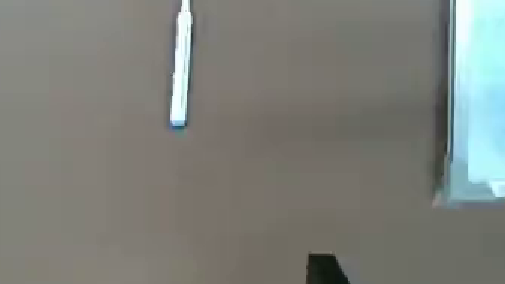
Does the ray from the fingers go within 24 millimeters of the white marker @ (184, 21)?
Nope.
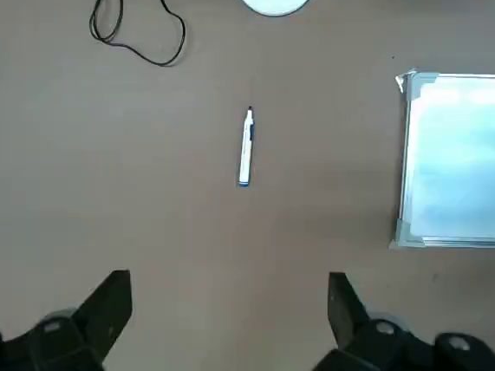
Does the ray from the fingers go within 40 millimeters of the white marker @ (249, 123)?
Nope.
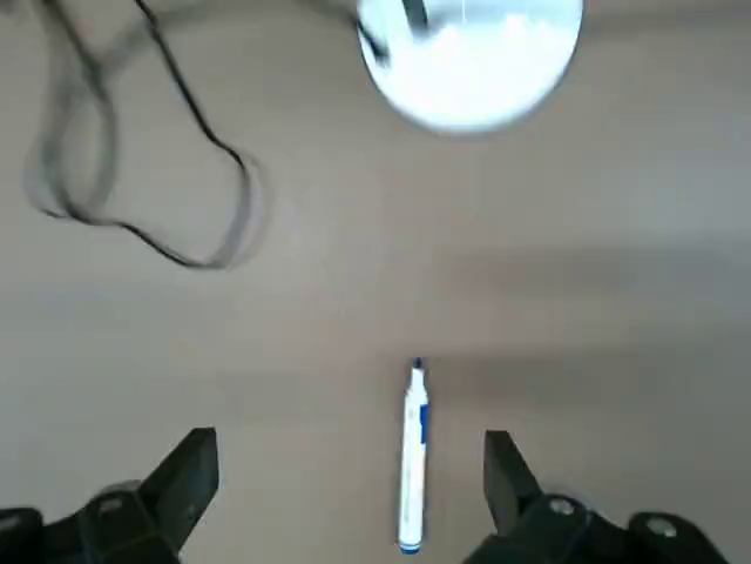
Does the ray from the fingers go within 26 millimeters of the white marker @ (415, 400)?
Nope.
